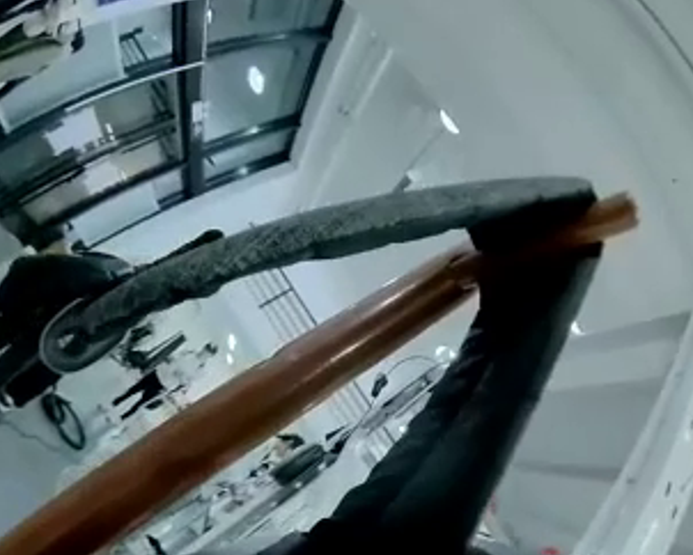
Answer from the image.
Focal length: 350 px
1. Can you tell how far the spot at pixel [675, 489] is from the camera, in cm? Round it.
13 cm.
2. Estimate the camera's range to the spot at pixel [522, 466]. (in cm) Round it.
51 cm.
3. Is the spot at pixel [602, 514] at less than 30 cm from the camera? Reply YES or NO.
YES.
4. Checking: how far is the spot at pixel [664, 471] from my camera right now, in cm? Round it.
13 cm.
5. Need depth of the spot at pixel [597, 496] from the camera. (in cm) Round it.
39 cm.
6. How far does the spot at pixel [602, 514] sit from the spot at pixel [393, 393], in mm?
583 mm.
